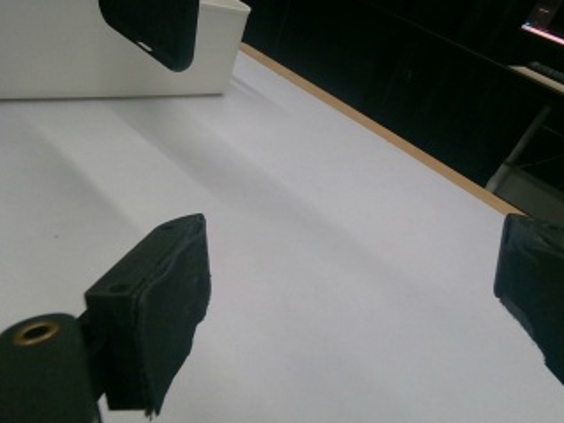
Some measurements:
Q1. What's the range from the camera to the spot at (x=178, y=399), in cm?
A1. I'd estimate 16.8 cm.

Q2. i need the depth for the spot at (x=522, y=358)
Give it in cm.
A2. Around 24.1 cm.

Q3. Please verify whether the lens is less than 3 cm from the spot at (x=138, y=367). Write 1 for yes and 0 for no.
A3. 0

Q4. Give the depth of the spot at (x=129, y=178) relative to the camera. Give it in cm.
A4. 27.7 cm.

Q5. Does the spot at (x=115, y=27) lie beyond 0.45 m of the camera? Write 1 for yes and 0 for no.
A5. 0

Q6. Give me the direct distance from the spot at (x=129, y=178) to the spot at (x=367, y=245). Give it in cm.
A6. I'd say 18.0 cm.

